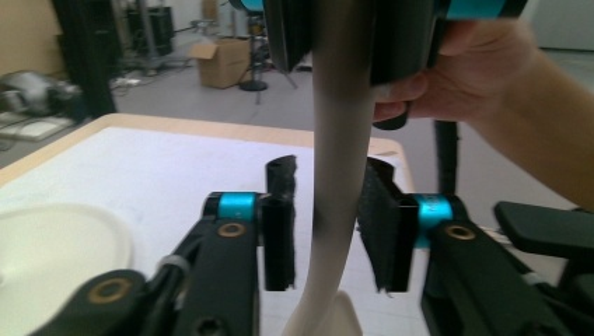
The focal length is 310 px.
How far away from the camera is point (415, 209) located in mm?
77

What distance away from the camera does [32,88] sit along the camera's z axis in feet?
6.246

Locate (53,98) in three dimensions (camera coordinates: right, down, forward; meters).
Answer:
(-1.582, -0.452, 1.961)

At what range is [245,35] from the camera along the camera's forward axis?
3.584m

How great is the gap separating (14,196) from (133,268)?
0.207m

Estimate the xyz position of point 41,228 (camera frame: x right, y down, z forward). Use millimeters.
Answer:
(-253, 60, 298)

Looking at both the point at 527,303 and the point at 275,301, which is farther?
the point at 275,301

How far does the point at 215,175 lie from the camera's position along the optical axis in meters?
0.412

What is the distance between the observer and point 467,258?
0.204ft

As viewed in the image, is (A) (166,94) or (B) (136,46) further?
(B) (136,46)

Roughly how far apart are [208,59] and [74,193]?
2.497 m

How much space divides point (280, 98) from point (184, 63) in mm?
1529

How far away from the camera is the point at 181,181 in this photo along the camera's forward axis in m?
0.398

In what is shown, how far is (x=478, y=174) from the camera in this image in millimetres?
1729

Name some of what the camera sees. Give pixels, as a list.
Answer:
- handle [343,140]

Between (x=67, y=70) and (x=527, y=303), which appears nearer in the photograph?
(x=527, y=303)

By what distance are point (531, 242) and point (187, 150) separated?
0.464 m

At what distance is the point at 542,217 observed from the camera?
365mm
